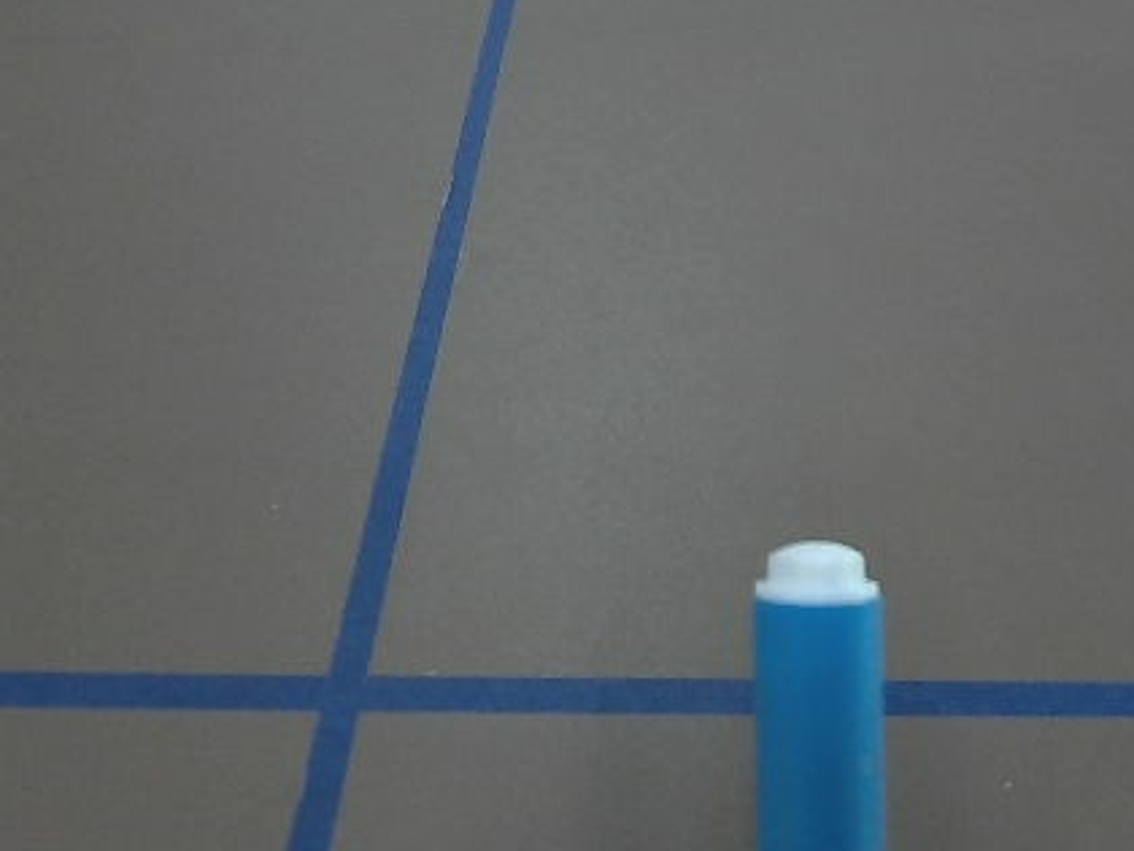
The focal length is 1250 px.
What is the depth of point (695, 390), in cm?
40.3
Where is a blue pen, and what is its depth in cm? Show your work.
Pixel: (816, 603)
Edge pixels: (760, 762), (881, 760)
Size in pixels = √((881 − 760)² + (762 − 760)²) = 121 px
True size ≈ 2.3 cm
Depth = focal length × true size / size in pixels = 1250 × 2.3 / 121 = 23.8 cm
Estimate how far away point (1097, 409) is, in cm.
40.2
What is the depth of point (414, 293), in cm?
43.2
